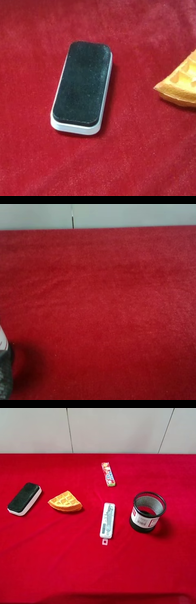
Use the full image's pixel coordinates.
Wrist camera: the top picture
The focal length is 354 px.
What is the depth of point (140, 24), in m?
0.522
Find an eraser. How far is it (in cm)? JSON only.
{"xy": [82, 87], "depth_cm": 42.2}
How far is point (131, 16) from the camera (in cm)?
53.2
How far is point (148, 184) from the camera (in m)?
0.385
